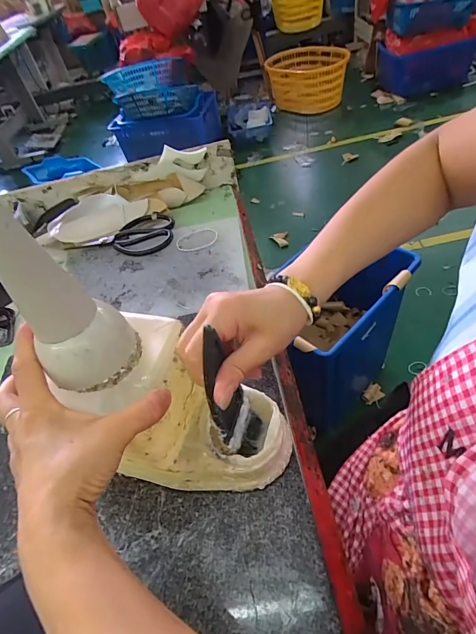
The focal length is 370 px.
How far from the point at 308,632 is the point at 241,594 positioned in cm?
5.2

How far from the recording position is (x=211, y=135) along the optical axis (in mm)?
2601

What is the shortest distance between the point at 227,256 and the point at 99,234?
250mm

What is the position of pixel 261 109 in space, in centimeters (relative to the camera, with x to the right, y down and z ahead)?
(16.6, -144.7, 257.6)

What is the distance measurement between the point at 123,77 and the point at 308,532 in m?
2.72

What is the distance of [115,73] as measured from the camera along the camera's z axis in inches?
93.64

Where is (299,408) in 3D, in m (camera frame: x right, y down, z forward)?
(0.071, 0.105, 0.425)

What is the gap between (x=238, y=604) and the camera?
0.894 ft

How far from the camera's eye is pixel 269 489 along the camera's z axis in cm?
32.1

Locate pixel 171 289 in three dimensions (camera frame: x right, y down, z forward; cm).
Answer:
(-9.5, -3.9, 52.5)

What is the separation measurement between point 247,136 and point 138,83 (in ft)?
2.37

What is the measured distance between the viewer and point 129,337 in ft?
0.95

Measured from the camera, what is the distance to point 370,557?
1.136ft

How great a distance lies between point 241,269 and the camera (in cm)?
52.7

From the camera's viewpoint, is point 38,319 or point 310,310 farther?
point 310,310

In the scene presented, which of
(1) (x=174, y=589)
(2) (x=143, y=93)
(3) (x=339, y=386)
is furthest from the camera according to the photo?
(2) (x=143, y=93)

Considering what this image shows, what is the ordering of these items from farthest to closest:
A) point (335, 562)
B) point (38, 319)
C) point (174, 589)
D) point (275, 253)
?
point (275, 253) → point (335, 562) → point (174, 589) → point (38, 319)

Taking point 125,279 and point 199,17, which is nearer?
point 125,279

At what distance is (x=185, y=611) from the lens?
0.28 metres

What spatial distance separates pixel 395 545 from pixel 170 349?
0.26 metres

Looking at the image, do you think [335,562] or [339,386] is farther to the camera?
[339,386]

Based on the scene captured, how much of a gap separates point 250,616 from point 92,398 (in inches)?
7.70

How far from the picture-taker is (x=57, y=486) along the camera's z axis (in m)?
0.21
